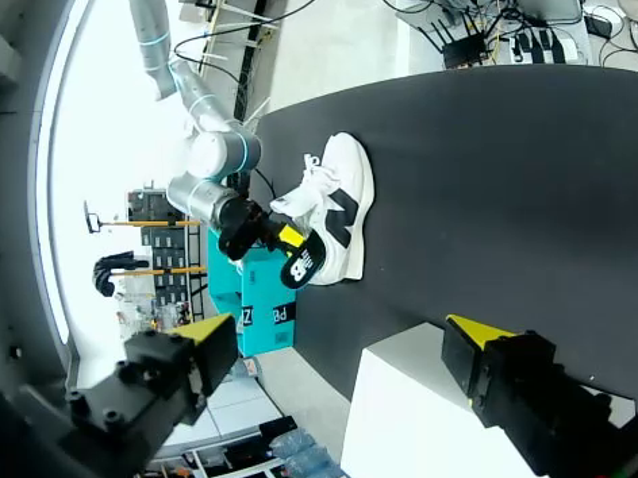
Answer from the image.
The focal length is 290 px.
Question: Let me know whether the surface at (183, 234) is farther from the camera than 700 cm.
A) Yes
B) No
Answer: B

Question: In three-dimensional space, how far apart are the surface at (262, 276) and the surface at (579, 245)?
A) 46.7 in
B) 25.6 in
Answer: B

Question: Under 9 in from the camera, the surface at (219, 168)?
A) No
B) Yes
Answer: A

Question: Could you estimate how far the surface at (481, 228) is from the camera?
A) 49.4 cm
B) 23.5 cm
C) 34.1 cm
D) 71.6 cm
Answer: C

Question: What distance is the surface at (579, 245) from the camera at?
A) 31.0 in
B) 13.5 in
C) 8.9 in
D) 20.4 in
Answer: C

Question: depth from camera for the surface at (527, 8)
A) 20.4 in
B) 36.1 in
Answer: A

